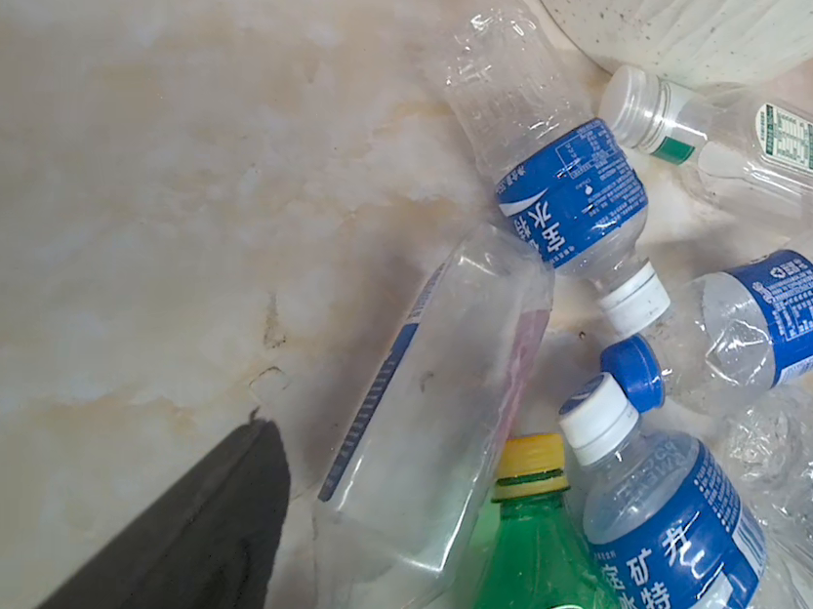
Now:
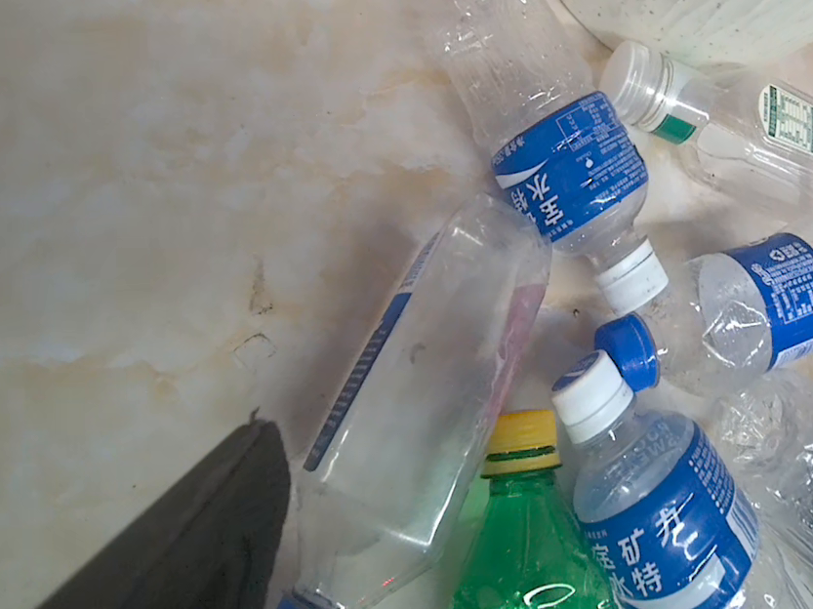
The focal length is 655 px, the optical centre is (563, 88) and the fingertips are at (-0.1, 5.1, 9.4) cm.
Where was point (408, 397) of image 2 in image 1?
[419, 425]
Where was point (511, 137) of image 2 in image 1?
[513, 166]
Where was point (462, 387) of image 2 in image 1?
[470, 414]
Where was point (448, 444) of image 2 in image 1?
[458, 470]
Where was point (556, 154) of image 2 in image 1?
[557, 182]
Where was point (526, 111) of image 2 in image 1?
[526, 141]
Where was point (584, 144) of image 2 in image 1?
[583, 172]
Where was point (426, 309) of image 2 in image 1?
[434, 338]
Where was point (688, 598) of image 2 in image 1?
out of view
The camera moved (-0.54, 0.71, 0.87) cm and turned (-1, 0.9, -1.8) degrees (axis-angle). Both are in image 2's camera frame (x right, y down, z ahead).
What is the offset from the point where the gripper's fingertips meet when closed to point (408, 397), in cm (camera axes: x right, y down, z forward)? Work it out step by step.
Same point in image 1: (419, 425)
Lens distortion: small, but non-square pixels can throw off triangulation
Depth by eye: about 23.7 cm
Right of the camera: about -5.6 cm
Down from the camera: about 10.5 cm
From the fingertips = (right, down, depth) - fingertips = (-5.6, 10.5, 23.7) - (-0.1, 5.1, 9.4) = (-5.5, 5.4, 14.3) cm
Between the fingers? no
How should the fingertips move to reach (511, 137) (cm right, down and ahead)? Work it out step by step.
Same point in image 1: (513, 166)
Lens distortion: small, but non-square pixels can throw off triangulation
Depth by eye: about 29.8 cm
Right of the camera = (x - centre x) * depth / focal length = (511 - 563) * 29.8 / 655 = -2.4 cm
Down from the camera = (y - centre y) * depth / focal length = (137 - 88) * 29.8 / 655 = 2.2 cm
From the fingertips = (right, down, depth) - fingertips = (-2.4, 2.2, 29.8) - (-0.1, 5.1, 9.4) = (-2.3, -2.9, 20.4) cm
Between the fingers? no
